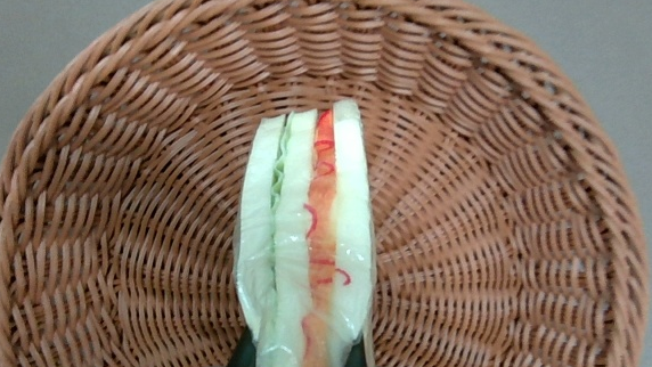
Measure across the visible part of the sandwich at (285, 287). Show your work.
True span ≈ 4.7 cm
Opposite edges: (236, 287), (373, 287)
Apparent span = 373 - 236 = 137 px
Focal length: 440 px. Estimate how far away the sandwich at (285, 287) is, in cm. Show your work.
Distance from the camera = focal length · true span / apparent span = 440 · 4.7 / 137 = 15.1 cm
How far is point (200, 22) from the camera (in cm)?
18.1
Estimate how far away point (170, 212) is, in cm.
22.9
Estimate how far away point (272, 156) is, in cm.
17.2
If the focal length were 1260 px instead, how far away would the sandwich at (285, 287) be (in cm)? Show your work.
Distance from the camera = focal length · true span / apparent span = 1260 · 4.7 / 137 = 43.2 cm
